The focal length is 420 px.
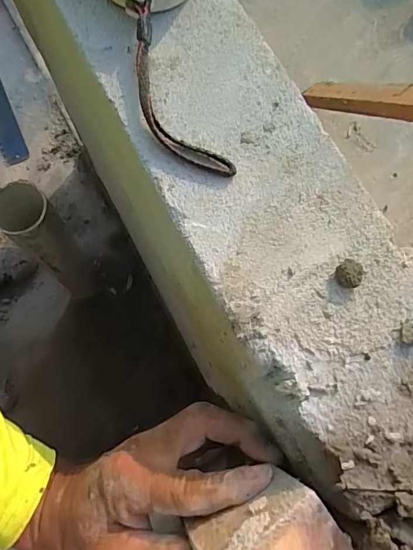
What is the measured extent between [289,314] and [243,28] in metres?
0.164

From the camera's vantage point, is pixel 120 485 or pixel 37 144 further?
pixel 37 144

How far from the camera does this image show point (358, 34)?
120.5cm

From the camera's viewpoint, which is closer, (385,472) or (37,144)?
(385,472)

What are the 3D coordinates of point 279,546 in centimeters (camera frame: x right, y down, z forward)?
(3.0, 11.3, 18.9)

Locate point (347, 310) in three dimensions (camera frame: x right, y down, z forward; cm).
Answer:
(6.7, 1.6, 20.6)

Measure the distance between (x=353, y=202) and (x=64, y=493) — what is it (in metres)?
0.236

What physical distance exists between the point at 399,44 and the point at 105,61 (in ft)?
4.312

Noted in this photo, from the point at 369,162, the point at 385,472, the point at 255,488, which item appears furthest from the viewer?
the point at 369,162

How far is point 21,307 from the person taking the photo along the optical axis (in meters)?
1.041

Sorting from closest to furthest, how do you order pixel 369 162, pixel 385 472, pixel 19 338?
pixel 385 472 → pixel 19 338 → pixel 369 162

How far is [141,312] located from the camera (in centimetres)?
101.0

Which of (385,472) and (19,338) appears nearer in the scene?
(385,472)

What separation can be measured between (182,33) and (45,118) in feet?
3.577

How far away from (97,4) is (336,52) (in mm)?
1170

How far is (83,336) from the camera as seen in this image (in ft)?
3.331

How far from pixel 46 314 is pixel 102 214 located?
0.288 m

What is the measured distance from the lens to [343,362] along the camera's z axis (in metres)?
0.202

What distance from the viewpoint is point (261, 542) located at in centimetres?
18.8

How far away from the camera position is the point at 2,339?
1.018 meters

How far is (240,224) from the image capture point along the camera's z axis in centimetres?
21.3

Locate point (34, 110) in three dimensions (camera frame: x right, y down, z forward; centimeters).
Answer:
(-50.2, -48.4, 118.7)

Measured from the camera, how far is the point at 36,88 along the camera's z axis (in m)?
1.200
